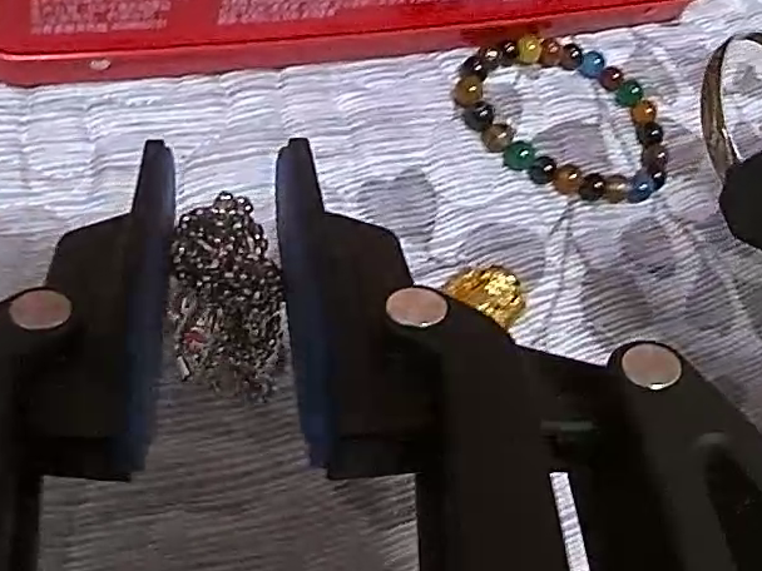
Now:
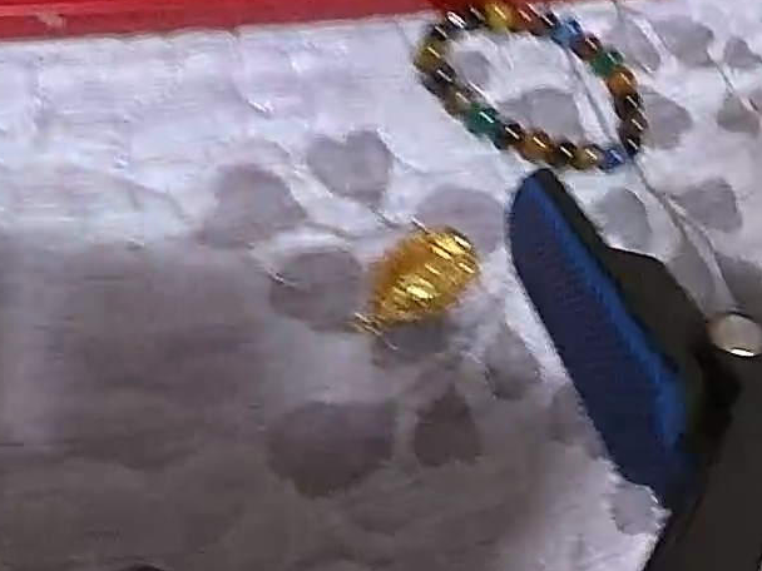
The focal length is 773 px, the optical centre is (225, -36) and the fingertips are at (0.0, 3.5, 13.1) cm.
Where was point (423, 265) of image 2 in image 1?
[474, 302]
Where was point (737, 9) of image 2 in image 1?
[745, 35]
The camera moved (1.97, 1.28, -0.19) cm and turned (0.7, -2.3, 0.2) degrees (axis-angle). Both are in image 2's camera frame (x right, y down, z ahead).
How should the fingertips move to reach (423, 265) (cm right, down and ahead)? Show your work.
Match in image 1: (474, 302)
Lens distortion: too large to triangulate
Depth ≈ 15.1 cm
Right of the camera ≈ 4.2 cm
Down from the camera ≈ 6.4 cm
From the fingertips = (right, down, depth) - fingertips = (4.2, 6.4, 15.1) - (0.0, 3.5, 13.1) = (4.2, 2.9, 2.0) cm
Is that point where the fingertips would close? no
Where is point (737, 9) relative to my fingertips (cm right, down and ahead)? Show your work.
Match in image 1: (745, 35)
Lens distortion: too large to triangulate
Depth ≈ 23.6 cm
Right of the camera ≈ 18.7 cm
Down from the camera ≈ 1.6 cm
From the fingertips = (right, down, depth) - fingertips = (18.7, 1.6, 23.6) - (0.0, 3.5, 13.1) = (18.7, -1.9, 10.5) cm
Is that point where the fingertips would close? no
